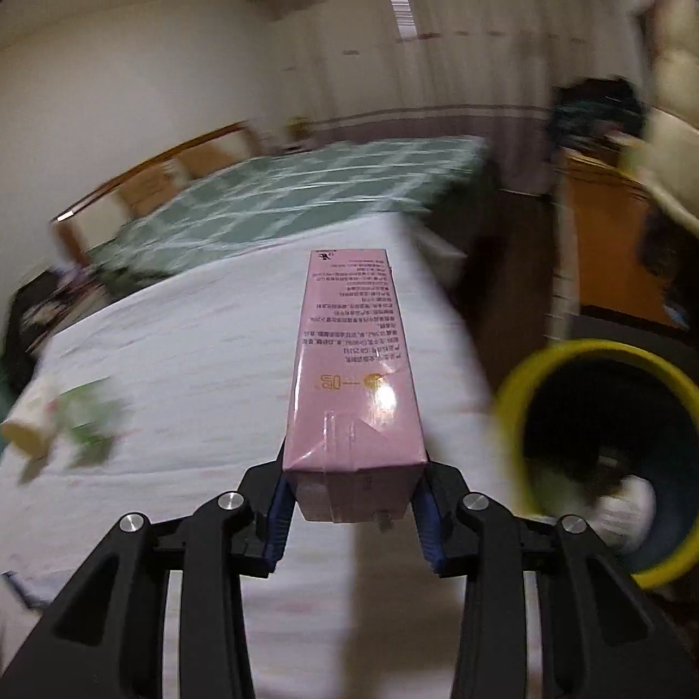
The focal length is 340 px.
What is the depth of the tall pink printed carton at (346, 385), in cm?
10.7
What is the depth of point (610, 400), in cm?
27.4
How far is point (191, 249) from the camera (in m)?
1.166
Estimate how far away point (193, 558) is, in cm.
5.4
